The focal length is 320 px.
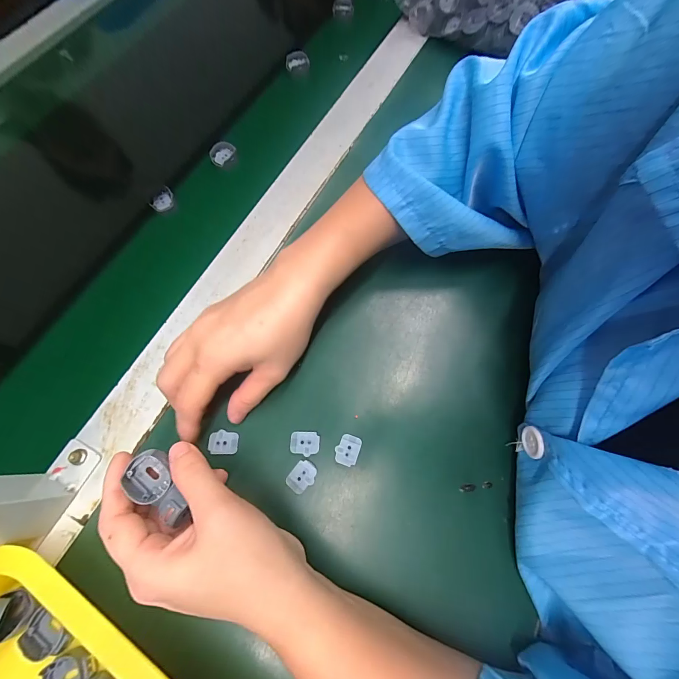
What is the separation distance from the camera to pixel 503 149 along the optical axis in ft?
0.714

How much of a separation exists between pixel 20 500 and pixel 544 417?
329mm

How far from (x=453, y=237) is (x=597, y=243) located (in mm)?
96

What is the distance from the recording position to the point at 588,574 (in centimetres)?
17.4

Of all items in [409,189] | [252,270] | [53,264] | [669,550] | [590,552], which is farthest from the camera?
[53,264]

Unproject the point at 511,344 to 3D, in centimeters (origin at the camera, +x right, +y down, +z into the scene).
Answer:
(14.3, 0.4, 26.9)

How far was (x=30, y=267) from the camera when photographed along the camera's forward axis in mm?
1082

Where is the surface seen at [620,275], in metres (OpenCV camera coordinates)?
(0.145, -0.033, 0.168)

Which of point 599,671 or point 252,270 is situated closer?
point 599,671

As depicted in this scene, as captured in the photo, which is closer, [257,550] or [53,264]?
[257,550]

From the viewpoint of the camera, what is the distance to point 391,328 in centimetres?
27.9

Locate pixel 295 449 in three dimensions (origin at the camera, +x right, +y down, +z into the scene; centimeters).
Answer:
(-3.3, 8.2, 24.3)

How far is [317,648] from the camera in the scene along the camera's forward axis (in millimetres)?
155

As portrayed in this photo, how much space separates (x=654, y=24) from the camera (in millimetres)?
156

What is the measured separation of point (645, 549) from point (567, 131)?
0.229 metres

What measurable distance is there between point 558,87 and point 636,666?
308 mm

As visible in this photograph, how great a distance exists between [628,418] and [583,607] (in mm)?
103

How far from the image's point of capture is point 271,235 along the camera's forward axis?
1.030 ft

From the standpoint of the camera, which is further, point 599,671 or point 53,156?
point 53,156

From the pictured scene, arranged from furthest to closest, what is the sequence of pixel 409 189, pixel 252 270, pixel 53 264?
1. pixel 53 264
2. pixel 252 270
3. pixel 409 189

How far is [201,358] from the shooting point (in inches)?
7.88

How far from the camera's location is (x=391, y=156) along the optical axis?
233 millimetres

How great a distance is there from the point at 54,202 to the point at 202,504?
1.211 m
